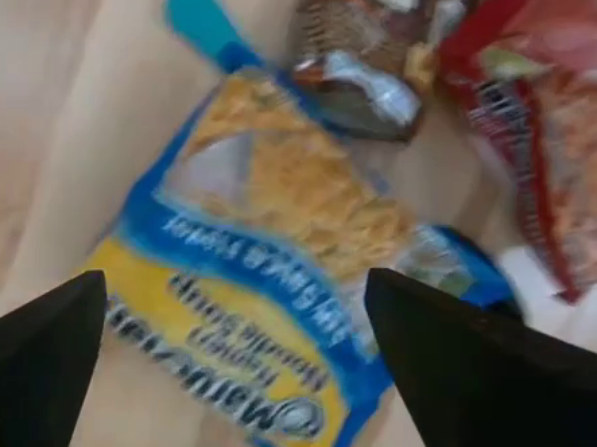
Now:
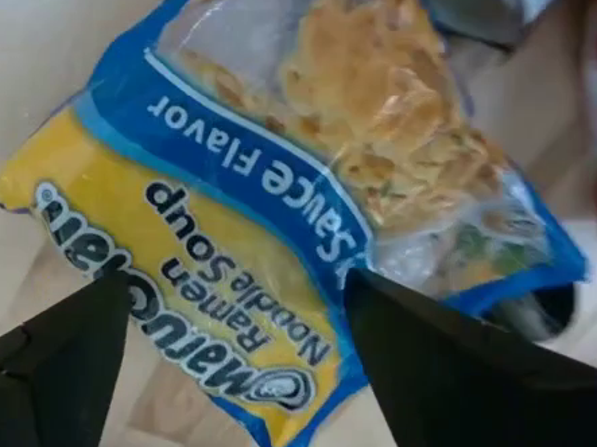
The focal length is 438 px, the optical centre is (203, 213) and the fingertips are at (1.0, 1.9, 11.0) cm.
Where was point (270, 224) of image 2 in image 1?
[256, 289]
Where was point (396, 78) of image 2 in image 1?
[317, 180]
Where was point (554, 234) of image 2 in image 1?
[471, 261]
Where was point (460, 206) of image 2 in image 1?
[394, 252]
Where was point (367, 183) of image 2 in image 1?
[318, 249]
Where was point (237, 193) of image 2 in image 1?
[229, 272]
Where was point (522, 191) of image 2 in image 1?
[434, 234]
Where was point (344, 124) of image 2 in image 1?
[291, 214]
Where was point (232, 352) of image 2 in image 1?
[254, 390]
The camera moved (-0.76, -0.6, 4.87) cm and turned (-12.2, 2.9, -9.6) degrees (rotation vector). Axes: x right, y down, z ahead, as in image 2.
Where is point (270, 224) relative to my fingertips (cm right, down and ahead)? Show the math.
Same point in image 1: (256, 289)
Lens distortion: small
Without the rotation = (256, 289) rotated by (12.2, -2.9, 9.6) degrees = (228, 201)
Disparity in x = 228 - 270 = -42 px
Pixels from centre = 228 - 203 = 25 px
Depth = (focal length × move right - pixels from centre × move ahead) / disparity = (438 × (-0.76) - 25 × 4.87) / (-42) = (-332.88 - 121.75) / (-42) = -454.63 / (-42) = 10.8 cm
Right of the camera = (x - centre x) × depth / focal length = (270 - 203) × 10.8 / 438 = 1.7 cm
Down from the camera = (y - centre y) × depth / focal length = (224 - 213) × 10.8 / 438 = 0.3 cm
From the fingertips = (right, down, depth) - fingertips = (1.7, 0.3, 10.8) - (1.0, 1.9, 11.0) = (0.7, -1.6, -0.2) cm
Between the fingers? maybe
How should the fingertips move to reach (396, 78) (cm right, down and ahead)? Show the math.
Same point in image 1: (317, 180)
Lens distortion: small
Without the rotation = (317, 180) rotated by (12.2, -2.9, 9.6) degrees = (309, 103)
Disparity in x = 309 - 396 = -87 px
Pixels from centre = 309 - 203 = 106 px
Depth = (focal length × move right - pixels from centre × move ahead) / disparity = (438 × (-0.76) - 106 × 4.87) / (-87) = (-332.88 - 516.22) / (-87) = -849.1 / (-87) = 9.8 cm
Right of the camera = (x - centre x) × depth / focal length = (396 - 203) × 9.8 / 438 = 4.3 cm
Down from the camera = (y - centre y) × depth / focal length = (78 - 213) × 9.8 / 438 = -3.0 cm
From the fingertips = (right, down, depth) - fingertips = (4.3, -3.0, 9.8) - (1.0, 1.9, 11.0) = (3.3, -4.9, -1.2) cm
Between the fingers? no
